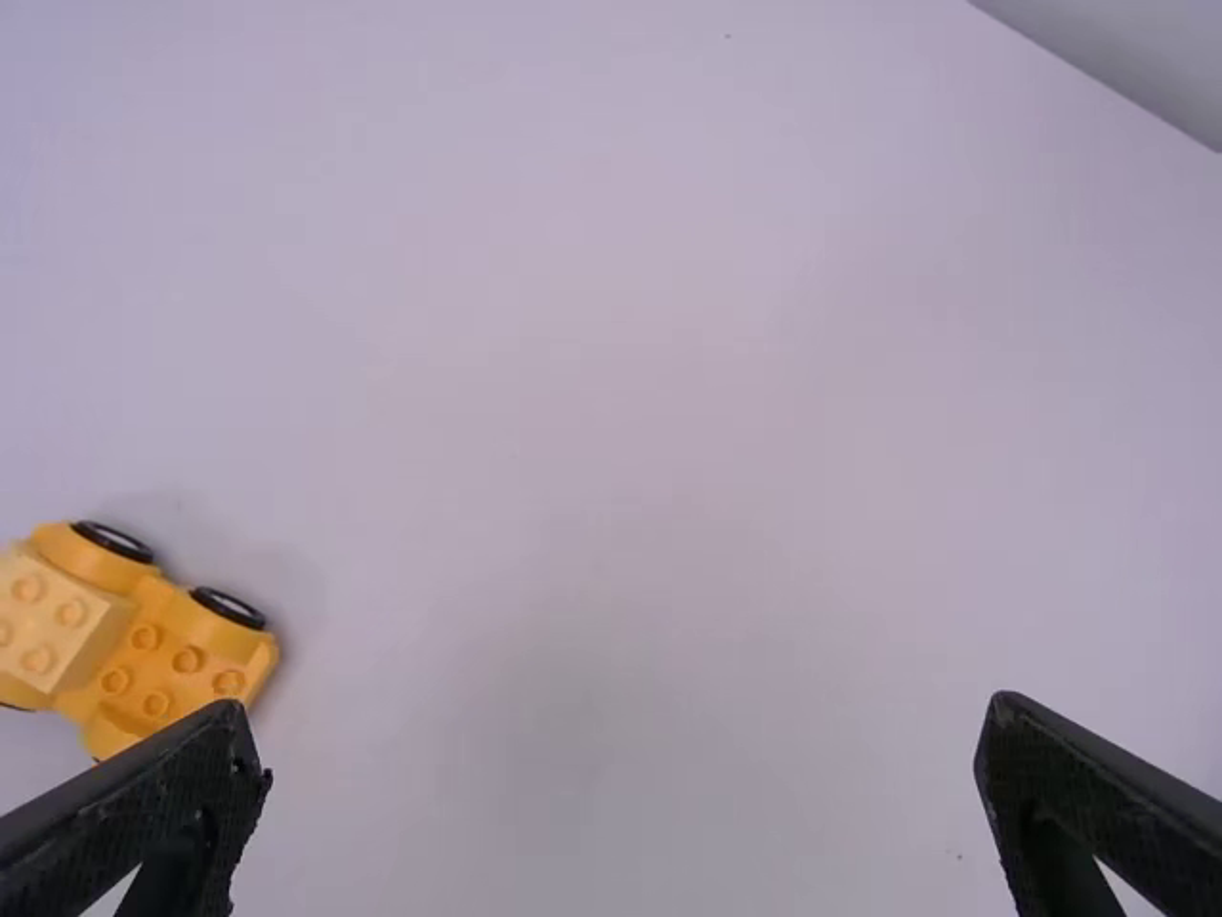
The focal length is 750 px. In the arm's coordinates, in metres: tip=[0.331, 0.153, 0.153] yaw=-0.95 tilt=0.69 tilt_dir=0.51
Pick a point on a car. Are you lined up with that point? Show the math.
Car: pixel (188, 660)
Where the gripper would land if it went straight down: (575, 680)
Offset right in the picture ~ -0.130 m
Offset up in the picture ~ 0.008 m
Picture right, in the arm's axes = (cos(yaw), sin(yaw)) = (cos(-0.95), sin(-0.95)) = (0.582, -0.813)
Picture up, in the arm's axes = (-sin(yaw), cos(yaw)) = (0.813, 0.582)
Move = offset right * picture right + offset up * picture up = -0.130 * (0.582, -0.813) + 0.008 * (0.813, 0.582) = (-0.069, 0.110) m
New position = tip + move = (0.331, 0.153) + (-0.069, 0.110) = (0.262, 0.263) m
Length of the move = sqrt((-0.069)**2 + 0.110**2) = 0.130 m
Lined up (within 0.02 m)? 0.130 >= 0.02, so no
